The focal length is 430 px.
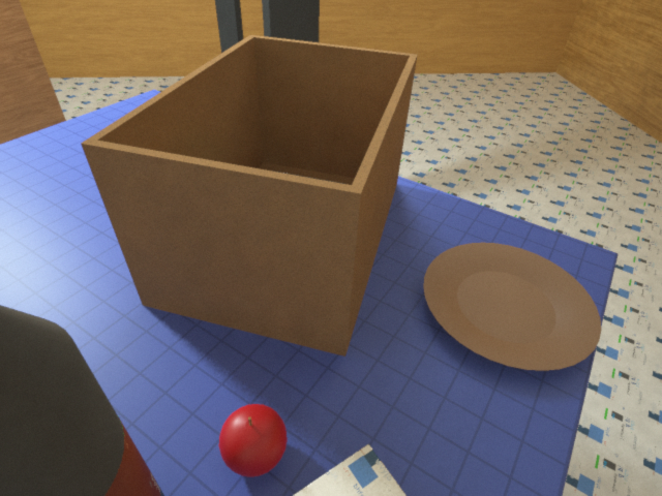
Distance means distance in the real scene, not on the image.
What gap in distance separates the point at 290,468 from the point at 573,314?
15.09 inches

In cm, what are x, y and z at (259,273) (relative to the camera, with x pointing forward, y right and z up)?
(43.4, -7.3, -2.6)

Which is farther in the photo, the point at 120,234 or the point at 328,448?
the point at 120,234

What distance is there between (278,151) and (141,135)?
1.135ft

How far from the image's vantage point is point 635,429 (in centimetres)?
141.2

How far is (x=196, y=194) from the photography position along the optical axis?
39.0 centimetres

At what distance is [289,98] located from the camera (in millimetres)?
706

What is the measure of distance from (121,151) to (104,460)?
26.1 centimetres

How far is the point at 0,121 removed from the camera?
1.81 meters

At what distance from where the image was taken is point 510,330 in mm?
516

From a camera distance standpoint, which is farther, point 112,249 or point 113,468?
point 112,249

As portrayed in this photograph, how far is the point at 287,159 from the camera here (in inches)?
30.79

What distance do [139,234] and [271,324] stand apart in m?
0.17

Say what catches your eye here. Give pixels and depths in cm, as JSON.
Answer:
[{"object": "plate", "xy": [512, 306], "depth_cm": 54.6}]

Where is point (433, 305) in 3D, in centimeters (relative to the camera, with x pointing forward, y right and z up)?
(52.6, 12.6, -7.0)

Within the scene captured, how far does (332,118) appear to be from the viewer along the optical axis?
0.71 metres

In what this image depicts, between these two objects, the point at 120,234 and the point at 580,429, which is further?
the point at 580,429

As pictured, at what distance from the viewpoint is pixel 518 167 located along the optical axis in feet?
8.84
